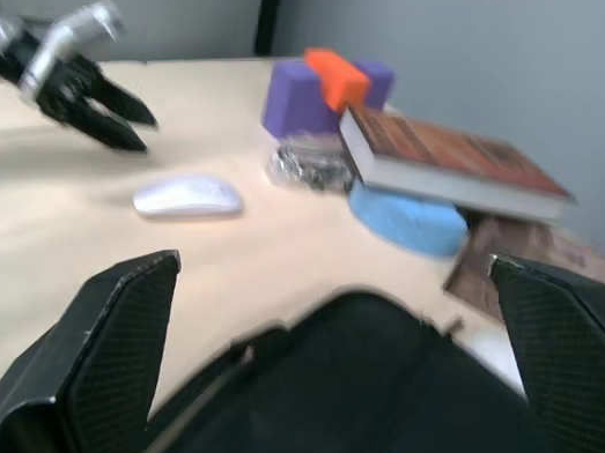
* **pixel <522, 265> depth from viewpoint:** 94 mm
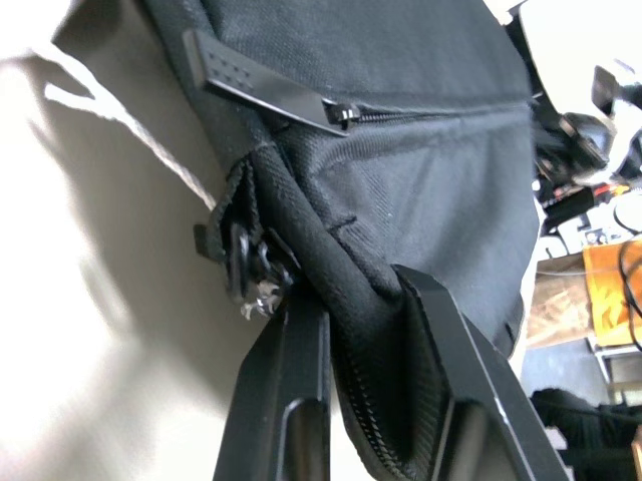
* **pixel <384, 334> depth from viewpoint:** 75 mm
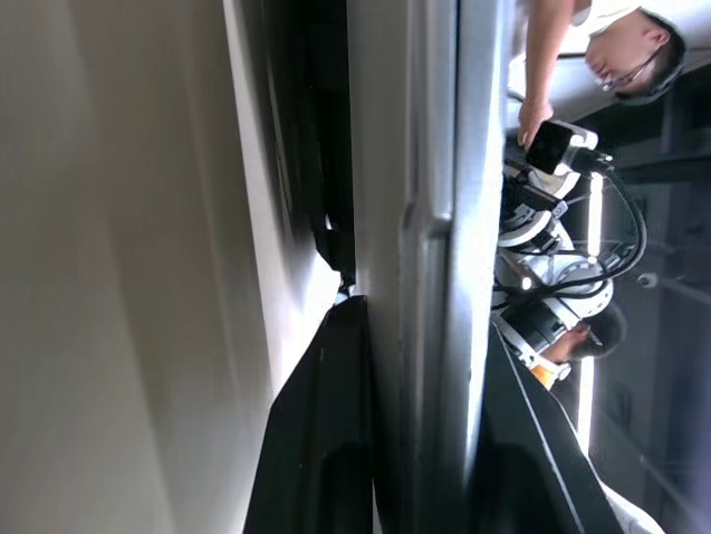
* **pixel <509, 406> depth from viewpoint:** 64 mm
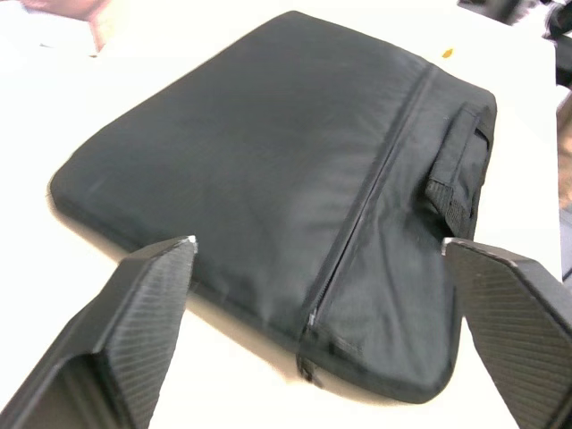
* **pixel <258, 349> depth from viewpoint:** 204 mm
